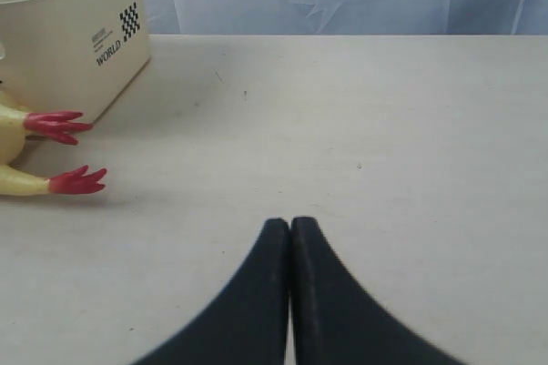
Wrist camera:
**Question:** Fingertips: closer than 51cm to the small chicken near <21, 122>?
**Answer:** yes

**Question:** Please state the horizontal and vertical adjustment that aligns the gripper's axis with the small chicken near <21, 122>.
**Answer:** left 20.4cm, then down 4.2cm

